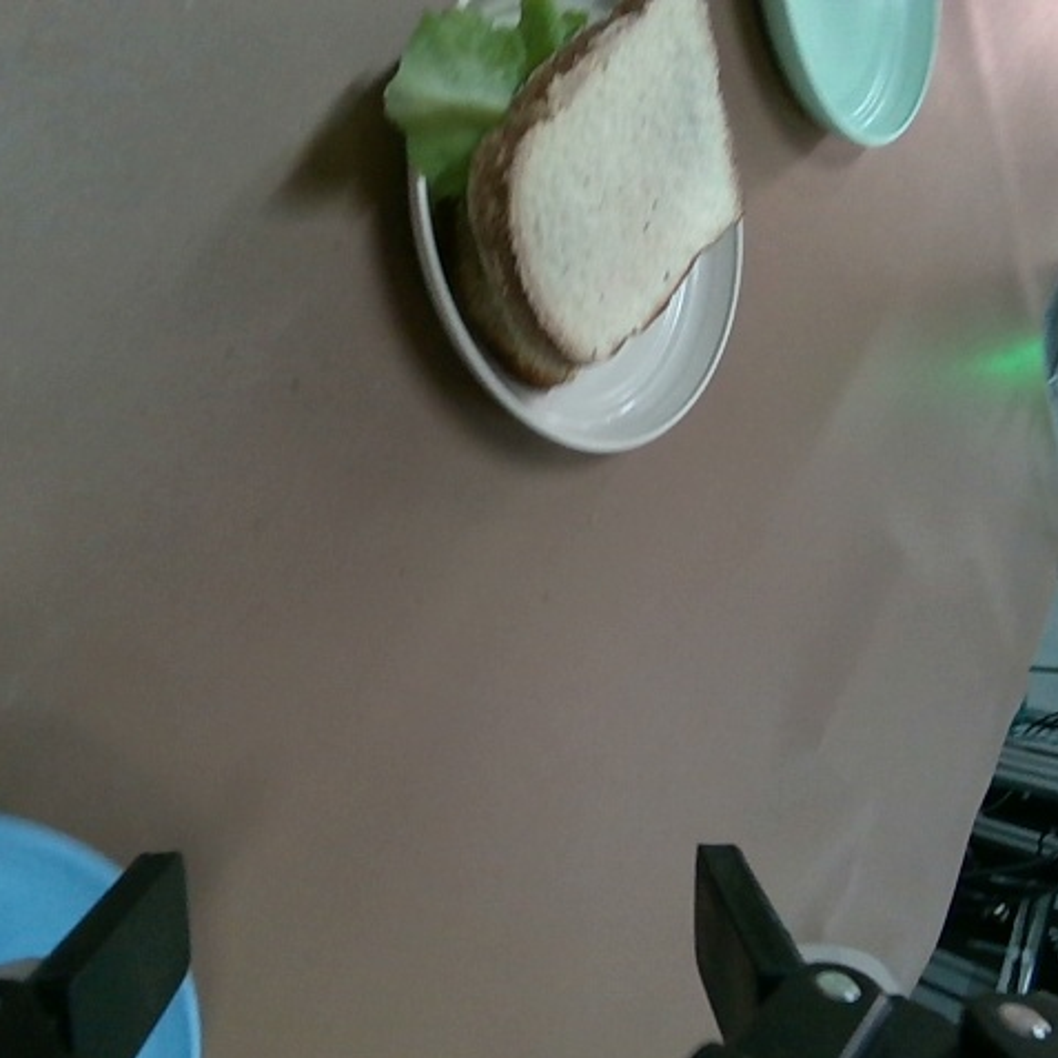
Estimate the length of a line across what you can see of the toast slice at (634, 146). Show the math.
Physical size ≈ 14.8 cm
Edge pixels: (484, 329), (715, 48)
Size in the image = √((715 − 484)² + (329 − 48)²) = 364 px
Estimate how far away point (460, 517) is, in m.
0.35
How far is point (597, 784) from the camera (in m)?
0.43
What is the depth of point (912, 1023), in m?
0.10
